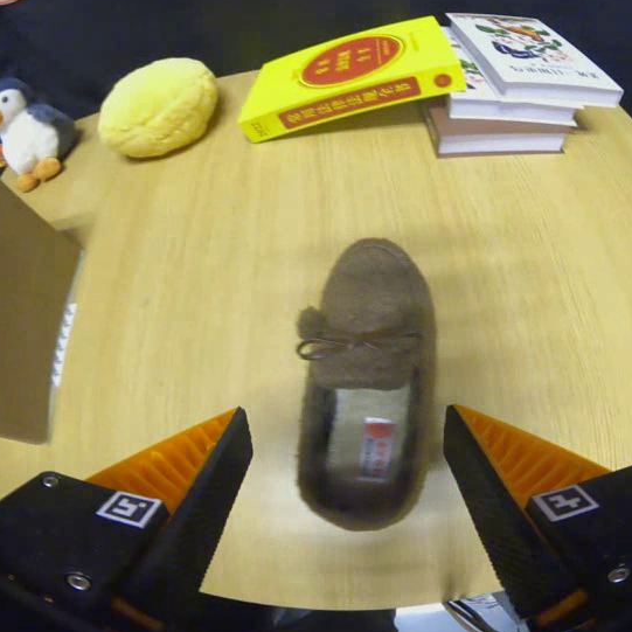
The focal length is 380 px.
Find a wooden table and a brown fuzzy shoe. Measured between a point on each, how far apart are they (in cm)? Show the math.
Wooden table: pixel (581, 293), depth ≈ 28.8 cm
Brown fuzzy shoe: pixel (367, 375), depth ≈ 20.4 cm
Offset in the image plane ≈ 19.6 cm
Depth offset = 28.8 − 20.4 = 8.4 cm
Distance = √(offset in the image plane² + depth offset²) = √(19.6² + 8.4²) = 21.3 cm
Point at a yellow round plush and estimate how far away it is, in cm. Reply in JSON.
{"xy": [159, 106], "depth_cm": 38.5}
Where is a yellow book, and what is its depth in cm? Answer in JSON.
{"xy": [353, 77], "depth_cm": 38.0}
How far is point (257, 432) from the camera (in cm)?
26.7
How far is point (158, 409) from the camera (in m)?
0.282
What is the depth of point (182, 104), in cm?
39.7
